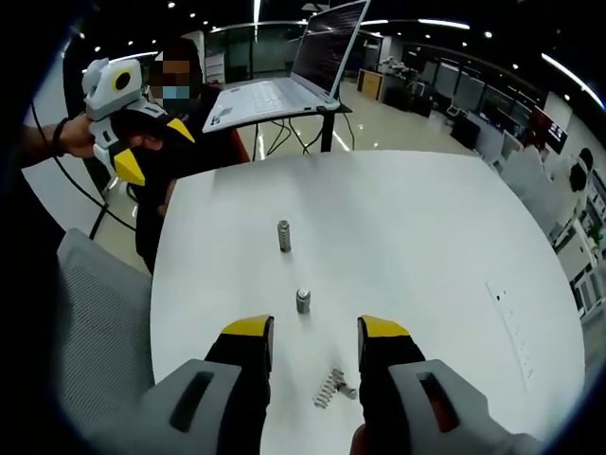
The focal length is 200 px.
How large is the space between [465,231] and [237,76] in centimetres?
618.0

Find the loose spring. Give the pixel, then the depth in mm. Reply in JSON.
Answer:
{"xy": [327, 387], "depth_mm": 180}

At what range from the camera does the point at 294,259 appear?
0.291 meters

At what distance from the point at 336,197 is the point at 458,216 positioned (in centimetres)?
29.8

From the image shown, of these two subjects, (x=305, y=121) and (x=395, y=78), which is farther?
(x=395, y=78)

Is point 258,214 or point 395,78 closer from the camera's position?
point 258,214

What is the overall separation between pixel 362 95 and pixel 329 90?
514.0 centimetres

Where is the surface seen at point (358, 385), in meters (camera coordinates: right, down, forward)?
(0.057, 0.181, 0.181)

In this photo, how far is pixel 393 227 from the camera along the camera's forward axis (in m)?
0.339

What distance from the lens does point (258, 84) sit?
479mm

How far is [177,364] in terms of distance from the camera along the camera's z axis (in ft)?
0.572

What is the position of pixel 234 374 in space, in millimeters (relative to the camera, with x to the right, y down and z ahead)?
(-27, 51, 54)

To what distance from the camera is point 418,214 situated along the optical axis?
1.203 feet

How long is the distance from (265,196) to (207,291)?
20.6 cm

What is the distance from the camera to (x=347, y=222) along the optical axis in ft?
1.123

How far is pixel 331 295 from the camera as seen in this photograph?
0.845 feet

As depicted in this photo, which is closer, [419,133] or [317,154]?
[317,154]

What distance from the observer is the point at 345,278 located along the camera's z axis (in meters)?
0.274
